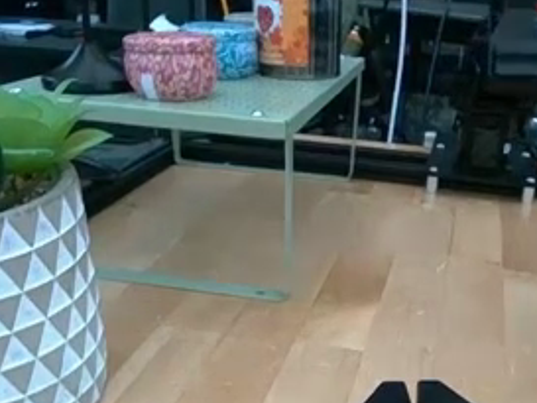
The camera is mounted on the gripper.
If a person carried the green succulent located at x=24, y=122 to the pink speckled round candle, would they be moving it farther from the camera or closer to the camera?
farther
To get the pink speckled round candle over to the green succulent, would it have to go right or left in the image?
left
In this photo, which way must the pink speckled round candle travel vertically to reach the green succulent: up or down?
down
Would a finger opening of 8 centimetres be wide enough for the pink speckled round candle?
yes
